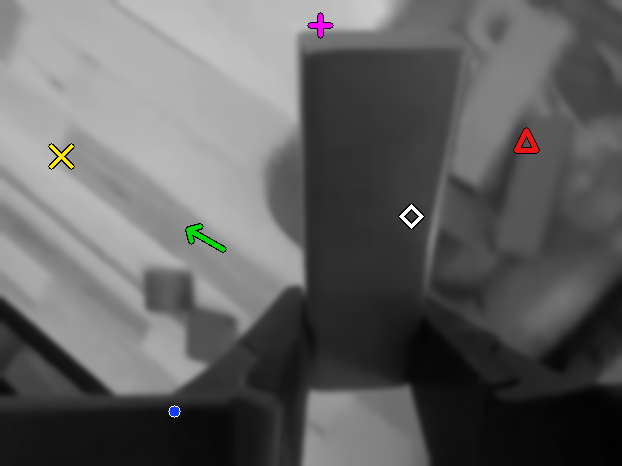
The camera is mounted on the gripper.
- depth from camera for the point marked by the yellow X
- ~33 cm
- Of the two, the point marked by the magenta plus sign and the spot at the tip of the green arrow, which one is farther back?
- The spot at the tip of the green arrow
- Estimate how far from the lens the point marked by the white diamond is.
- ~8 cm
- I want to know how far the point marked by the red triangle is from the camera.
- ~22 cm
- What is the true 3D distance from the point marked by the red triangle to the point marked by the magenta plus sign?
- ~14 cm
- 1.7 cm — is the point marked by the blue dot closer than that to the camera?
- No
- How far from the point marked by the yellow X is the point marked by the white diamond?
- ~34 cm
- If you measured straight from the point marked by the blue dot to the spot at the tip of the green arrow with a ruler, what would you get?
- ~29 cm
